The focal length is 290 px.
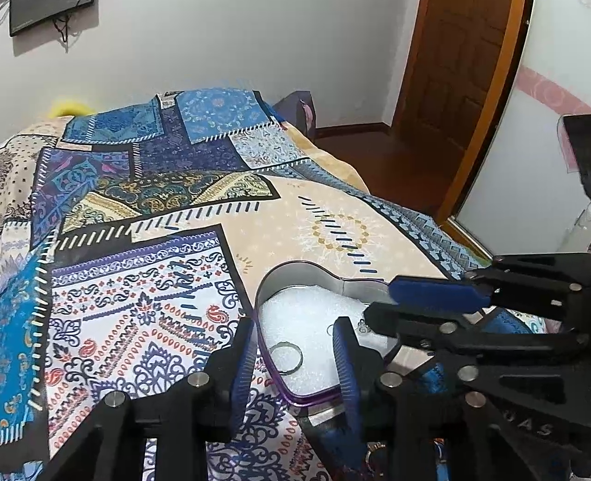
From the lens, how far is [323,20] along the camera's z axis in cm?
124.4

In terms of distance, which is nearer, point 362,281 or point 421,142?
point 362,281

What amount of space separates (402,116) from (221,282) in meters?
2.088

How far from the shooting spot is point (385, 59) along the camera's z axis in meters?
1.638

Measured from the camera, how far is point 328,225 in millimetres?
278

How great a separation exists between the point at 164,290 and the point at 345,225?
0.582 ft

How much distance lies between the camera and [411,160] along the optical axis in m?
1.881

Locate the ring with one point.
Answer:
[286,354]

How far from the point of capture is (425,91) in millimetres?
1613

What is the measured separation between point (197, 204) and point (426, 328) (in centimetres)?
23.7

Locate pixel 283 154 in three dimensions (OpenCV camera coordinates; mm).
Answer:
(-23, -174, 560)

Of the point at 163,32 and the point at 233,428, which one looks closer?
the point at 233,428

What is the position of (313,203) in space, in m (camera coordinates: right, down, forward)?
(0.019, -0.041, 0.315)

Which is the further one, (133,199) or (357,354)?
(133,199)

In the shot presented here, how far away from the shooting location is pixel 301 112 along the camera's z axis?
4.333 ft

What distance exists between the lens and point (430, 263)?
246mm

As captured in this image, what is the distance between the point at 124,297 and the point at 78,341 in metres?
0.054

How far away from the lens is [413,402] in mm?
65
